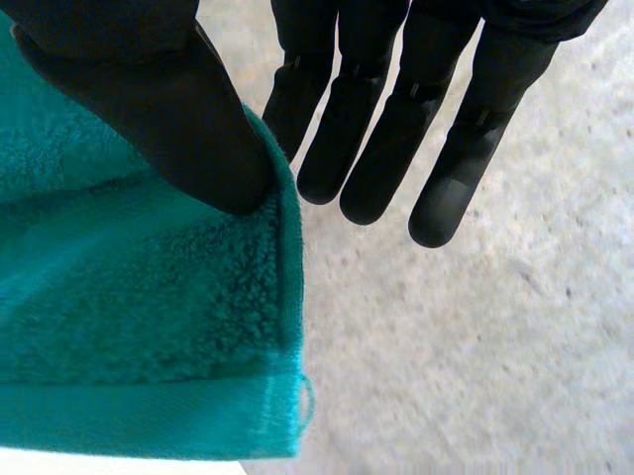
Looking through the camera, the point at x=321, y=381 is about 0.65 meters away.
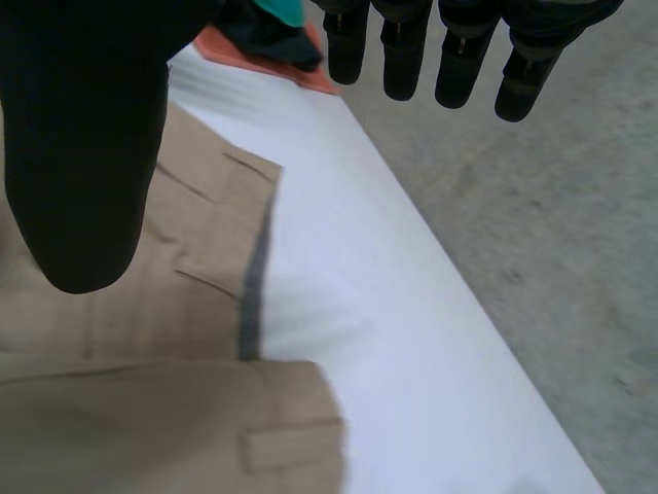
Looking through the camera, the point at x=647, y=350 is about 0.56 meters away.
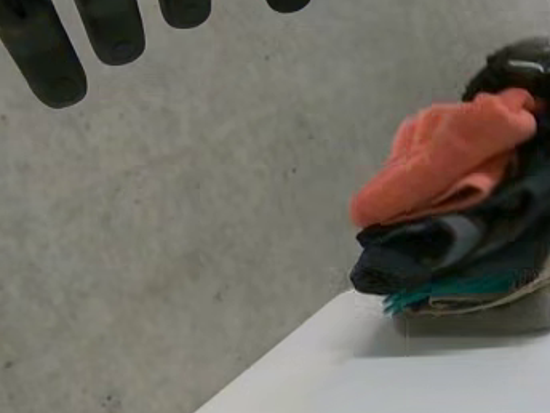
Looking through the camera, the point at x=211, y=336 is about 0.81 meters away.
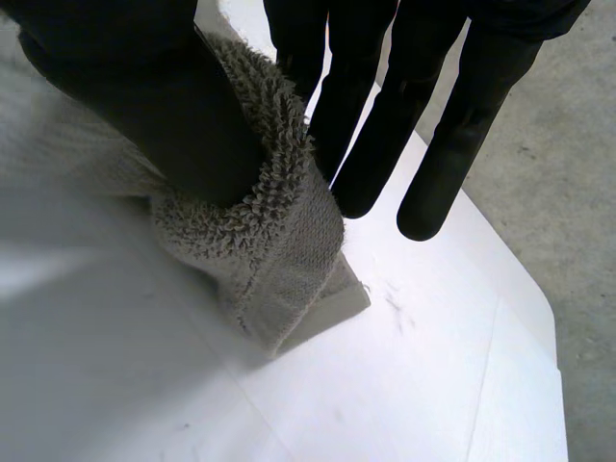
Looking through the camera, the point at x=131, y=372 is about 0.16 meters away.
